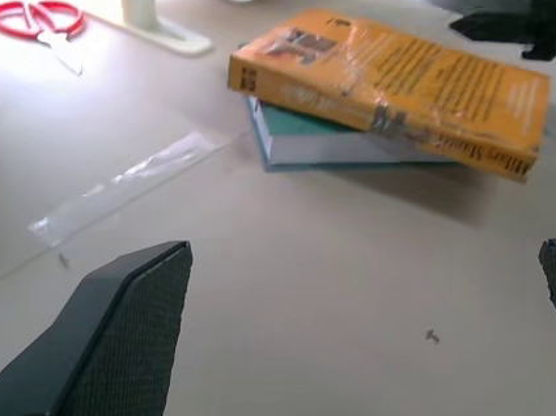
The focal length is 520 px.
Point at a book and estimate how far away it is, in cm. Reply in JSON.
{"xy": [359, 73], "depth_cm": 38.4}
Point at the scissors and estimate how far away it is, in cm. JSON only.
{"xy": [24, 20], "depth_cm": 49.2}
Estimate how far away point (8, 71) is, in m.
0.432
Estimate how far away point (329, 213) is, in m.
0.357
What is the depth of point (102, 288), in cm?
7.5
